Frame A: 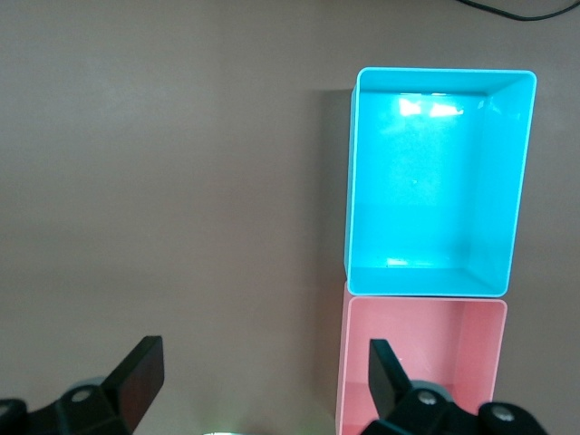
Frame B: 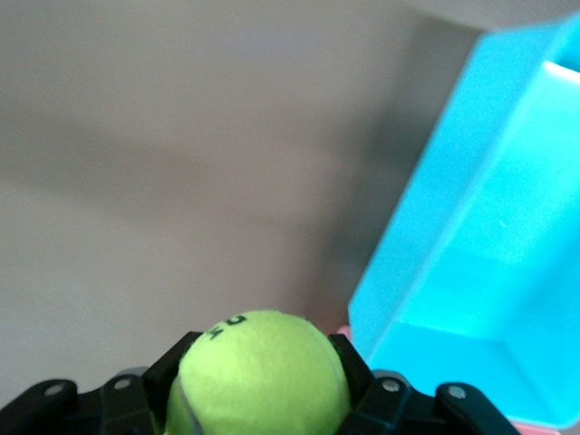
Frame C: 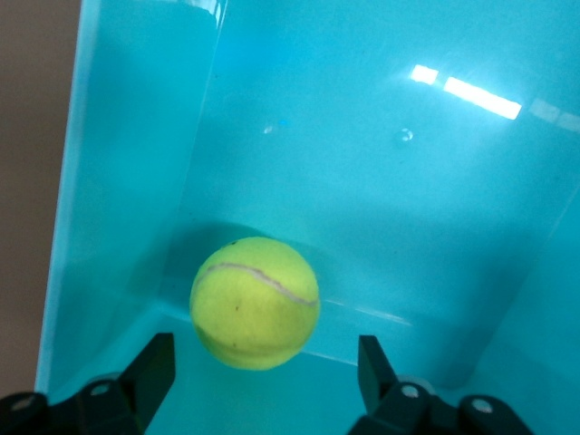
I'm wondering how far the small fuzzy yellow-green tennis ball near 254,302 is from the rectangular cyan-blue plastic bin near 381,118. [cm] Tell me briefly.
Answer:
roughly 11.6cm
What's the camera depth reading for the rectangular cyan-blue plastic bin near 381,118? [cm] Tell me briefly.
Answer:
Looks like 18.7cm.
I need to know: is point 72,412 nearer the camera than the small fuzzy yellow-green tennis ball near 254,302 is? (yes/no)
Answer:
Yes
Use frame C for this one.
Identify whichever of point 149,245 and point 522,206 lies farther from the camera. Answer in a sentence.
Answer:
It's point 522,206.
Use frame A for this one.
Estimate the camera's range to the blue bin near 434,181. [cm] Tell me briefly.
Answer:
58.6cm from the camera.
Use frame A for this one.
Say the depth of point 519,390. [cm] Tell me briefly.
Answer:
Depth: 65.6cm.
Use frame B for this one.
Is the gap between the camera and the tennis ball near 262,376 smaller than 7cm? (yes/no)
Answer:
No
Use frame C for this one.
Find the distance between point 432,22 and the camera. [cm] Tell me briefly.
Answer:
About 17.4cm from the camera.
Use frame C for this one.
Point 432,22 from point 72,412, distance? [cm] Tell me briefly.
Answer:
About 21.8cm, straight-line.
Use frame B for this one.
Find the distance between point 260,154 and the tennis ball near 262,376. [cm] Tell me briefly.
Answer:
Estimated: 22.5cm.
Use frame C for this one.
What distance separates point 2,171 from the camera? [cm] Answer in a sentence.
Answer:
That's 19.4cm.
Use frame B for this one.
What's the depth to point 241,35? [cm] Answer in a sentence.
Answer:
It's 26.0cm away.
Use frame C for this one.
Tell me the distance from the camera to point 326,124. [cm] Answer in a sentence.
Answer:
Its depth is about 18.8cm.
